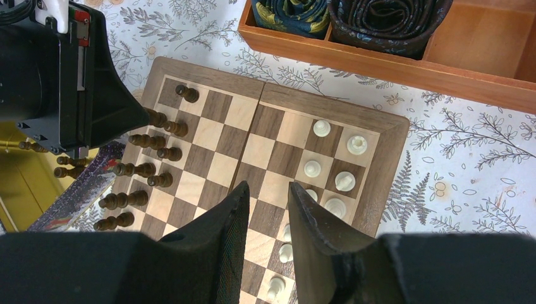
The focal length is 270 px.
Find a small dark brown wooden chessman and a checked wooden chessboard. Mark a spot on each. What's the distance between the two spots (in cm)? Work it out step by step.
Small dark brown wooden chessman: pixel (188, 93), depth ≈ 28.7 cm
Checked wooden chessboard: pixel (250, 142), depth ≈ 27.9 cm
Offset in the image plane ≈ 8.4 cm
Depth offset = 28.7 - 27.9 = 0.8 cm
Total distance = sqrt(offset in the image plane^2 + depth offset^2) = sqrt(8.4^2 + 0.8^2) = 8.4 cm
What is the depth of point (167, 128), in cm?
28.9
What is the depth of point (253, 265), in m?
0.270
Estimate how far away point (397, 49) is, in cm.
21.7
